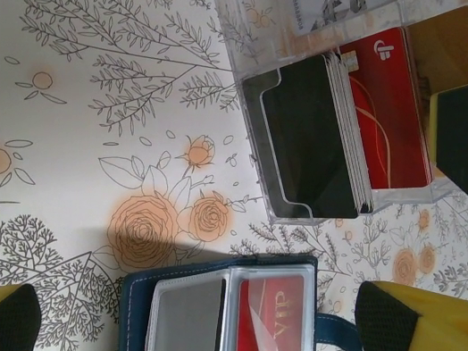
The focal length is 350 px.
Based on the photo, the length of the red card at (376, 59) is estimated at 84 mm.
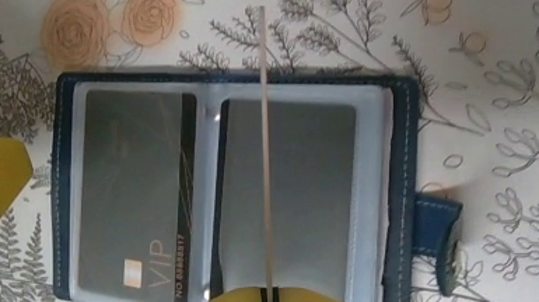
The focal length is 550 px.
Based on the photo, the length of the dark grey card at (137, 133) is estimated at 85 mm.
